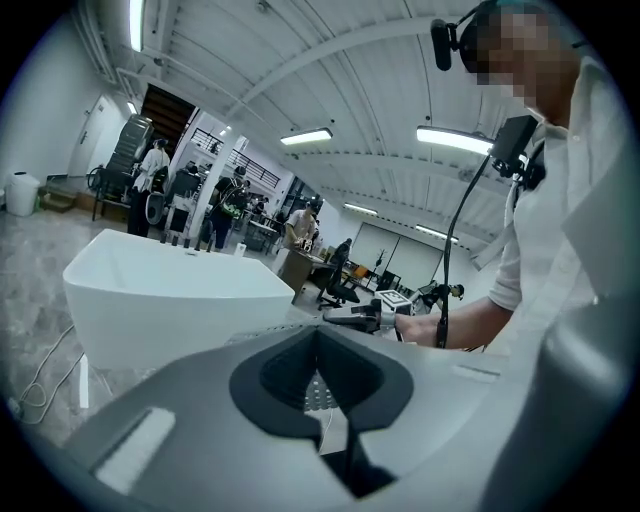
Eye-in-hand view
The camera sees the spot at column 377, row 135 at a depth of 186.9 centimetres.
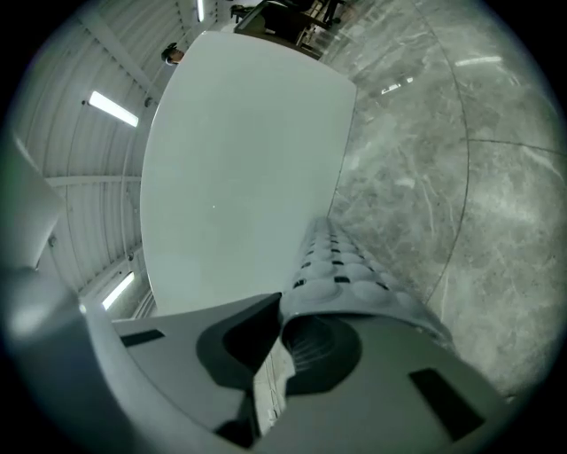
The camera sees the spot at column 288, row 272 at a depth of 45.8 centimetres.
